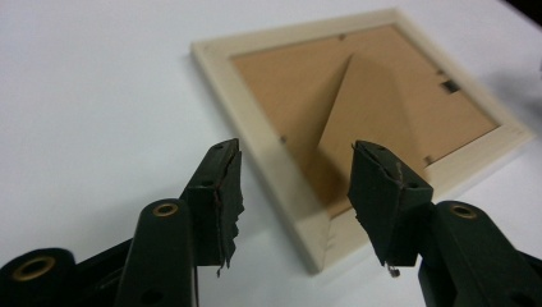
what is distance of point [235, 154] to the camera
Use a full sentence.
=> From the lens, point [235, 154] is about 9.6cm away.
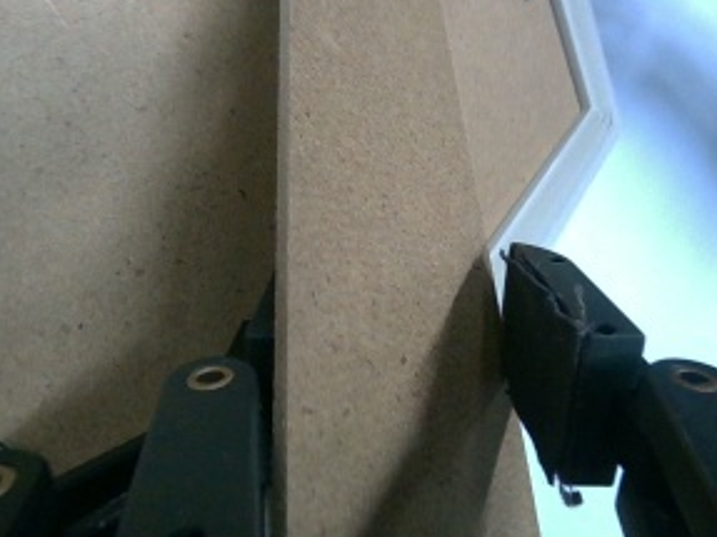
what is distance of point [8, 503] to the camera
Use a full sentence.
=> From the lens, point [8, 503] is about 5.2cm away.
